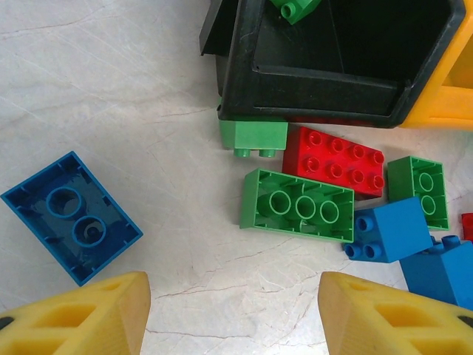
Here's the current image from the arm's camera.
Q: If a horizontal line sweeps down the photo from its top edge, which would it touch first, the blue brick located at <437, 273> or the blue lego located at <63, 203>?
a: the blue lego b: the blue brick
A: a: the blue lego
Q: Reading the image from right to left, which do you come to first, the green brick located at <244, 137> or the blue brick located at <437, 273>?
a: the blue brick b: the green brick
A: a: the blue brick
Q: If the blue lego located at <63, 203> were moved to the opposite side of the gripper, would it then be to the left of the gripper from the camera's view?
a: no b: yes
A: a: no
Q: Is there more horizontal room between the blue brick located at <437, 273> and the left edge of the photo than between it and the right edge?
a: yes b: no
A: a: yes
Q: Turn this picture upside down. Is the green brick located at <244, 137> then on the left or right of the blue lego located at <63, 203>?
a: right b: left
A: b: left
